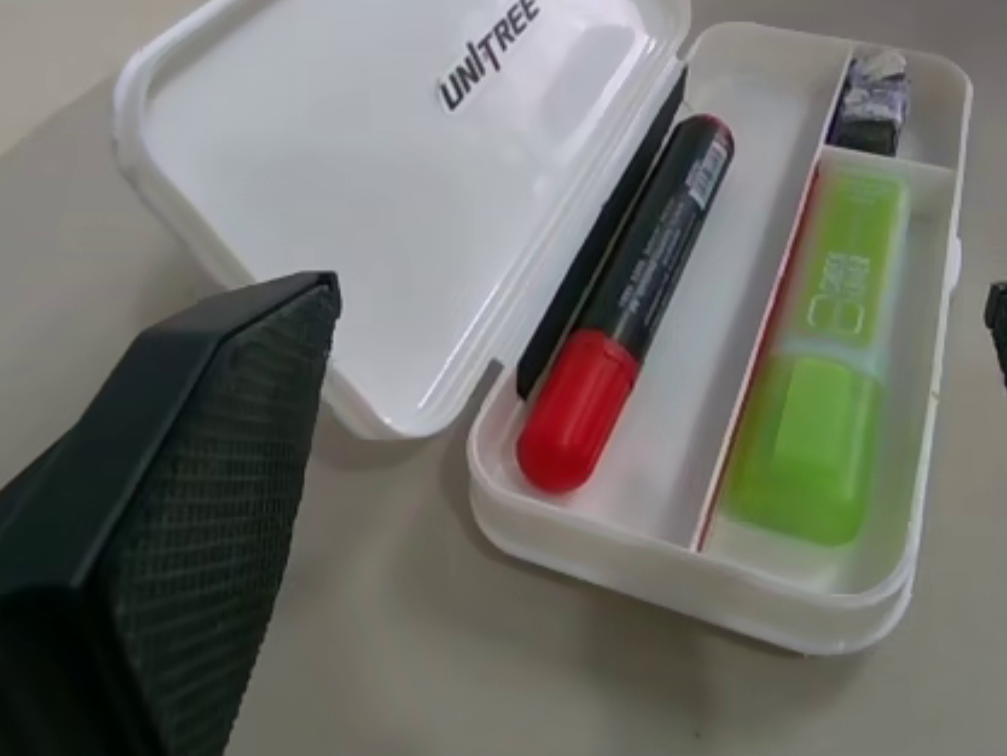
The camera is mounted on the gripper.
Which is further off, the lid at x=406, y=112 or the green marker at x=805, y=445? The lid.
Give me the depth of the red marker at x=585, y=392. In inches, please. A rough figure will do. 8 inches.
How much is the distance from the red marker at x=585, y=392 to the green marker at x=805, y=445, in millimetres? 44 millimetres.
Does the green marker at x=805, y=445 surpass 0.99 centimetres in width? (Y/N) Y.
